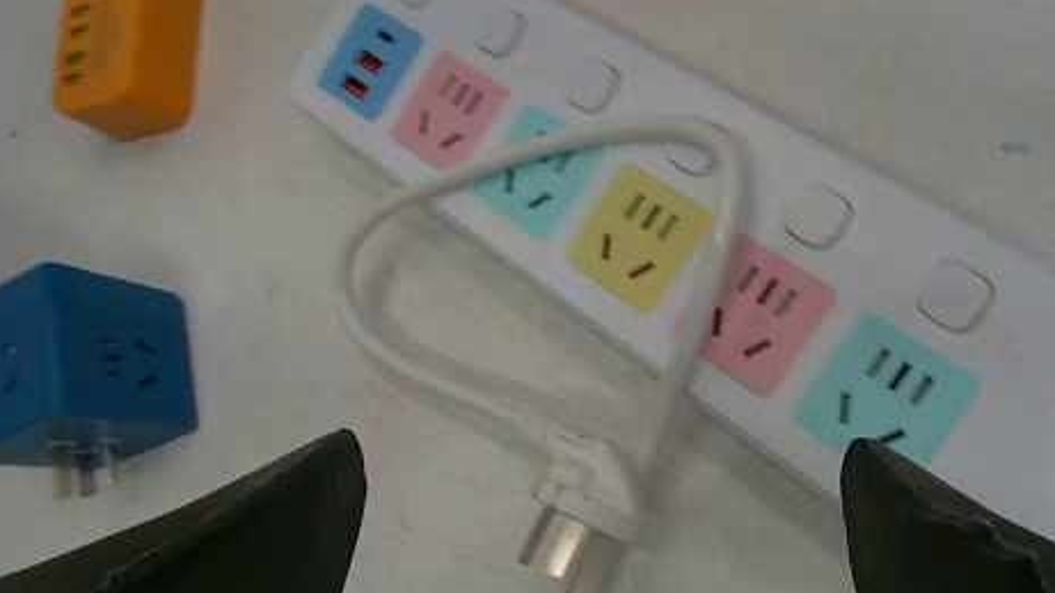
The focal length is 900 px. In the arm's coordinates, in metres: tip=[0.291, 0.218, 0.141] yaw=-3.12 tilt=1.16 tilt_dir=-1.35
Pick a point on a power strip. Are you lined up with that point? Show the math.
Power strip: at (868, 287)
Spot straight below the gripper: (786, 504)
Offset right in the image ≈ 0.031 m
Offset up in the image ≈ 0.052 m
Image right, in the arm's axes = (cos(yaw), sin(yaw)) = (cos(-3.12), sin(-3.12)) = (-1.000, -0.022)
Image up, in the arm's axes = (-sin(yaw), cos(yaw)) = (0.022, -1.000)
Move = offset right × image right + offset up × image up = 0.031 × (-1.000, -0.022) + 0.052 × (0.022, -1.000) = (-0.030, -0.053) m
Goal = tip + move = (0.291, 0.218) + (-0.030, -0.053) = (0.261, 0.165) m
Distance to move = √((-0.030)² + (-0.053)²) = 0.061 m
Lined up (within 0.02 m)? 0.061 ≥ 0.02, so no
